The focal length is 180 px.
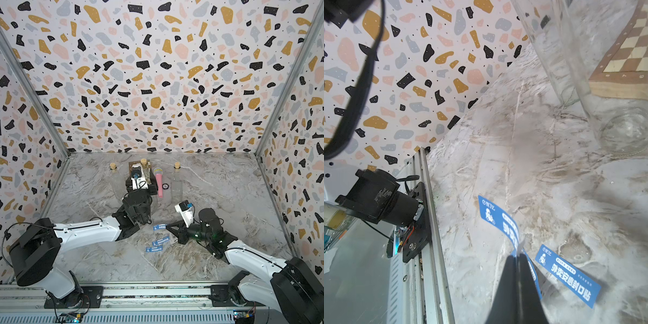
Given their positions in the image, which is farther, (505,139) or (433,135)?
(433,135)

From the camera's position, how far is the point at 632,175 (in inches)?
7.29

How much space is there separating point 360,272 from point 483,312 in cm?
41.5

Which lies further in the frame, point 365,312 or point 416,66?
point 416,66

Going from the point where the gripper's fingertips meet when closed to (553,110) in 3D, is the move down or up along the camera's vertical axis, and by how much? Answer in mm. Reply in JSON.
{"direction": "up", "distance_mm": 143}

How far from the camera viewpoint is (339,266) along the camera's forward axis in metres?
0.61

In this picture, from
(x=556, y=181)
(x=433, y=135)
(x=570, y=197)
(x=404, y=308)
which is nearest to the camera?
(x=570, y=197)

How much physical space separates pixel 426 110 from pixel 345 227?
0.51 m

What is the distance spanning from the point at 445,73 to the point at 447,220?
47.6 centimetres

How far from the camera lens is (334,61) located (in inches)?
22.36

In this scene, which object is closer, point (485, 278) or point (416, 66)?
point (485, 278)

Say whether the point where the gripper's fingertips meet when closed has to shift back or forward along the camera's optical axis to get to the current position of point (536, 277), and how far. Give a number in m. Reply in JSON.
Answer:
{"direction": "forward", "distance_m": 0.112}

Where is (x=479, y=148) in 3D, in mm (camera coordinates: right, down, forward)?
(-11, -30, 446)

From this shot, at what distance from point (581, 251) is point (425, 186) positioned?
434 millimetres

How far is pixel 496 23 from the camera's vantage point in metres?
0.62

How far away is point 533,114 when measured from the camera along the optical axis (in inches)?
14.78

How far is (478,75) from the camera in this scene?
677 mm

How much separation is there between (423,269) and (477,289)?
0.14 meters

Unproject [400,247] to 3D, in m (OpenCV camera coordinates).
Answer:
(-0.180, 0.172, 0.432)

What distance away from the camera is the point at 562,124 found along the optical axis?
302 millimetres

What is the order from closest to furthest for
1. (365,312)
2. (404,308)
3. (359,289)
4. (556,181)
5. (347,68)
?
(556,181) → (404,308) → (365,312) → (359,289) → (347,68)

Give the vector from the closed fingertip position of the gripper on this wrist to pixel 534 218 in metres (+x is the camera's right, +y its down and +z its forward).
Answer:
(0.052, 0.024, 0.153)

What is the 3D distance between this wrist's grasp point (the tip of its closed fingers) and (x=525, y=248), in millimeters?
155

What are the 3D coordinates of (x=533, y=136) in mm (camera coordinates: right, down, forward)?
(93, -45, 337)

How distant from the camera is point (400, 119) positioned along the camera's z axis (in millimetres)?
672

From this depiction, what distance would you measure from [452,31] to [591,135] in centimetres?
56.0

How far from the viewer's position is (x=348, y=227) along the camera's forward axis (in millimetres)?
754
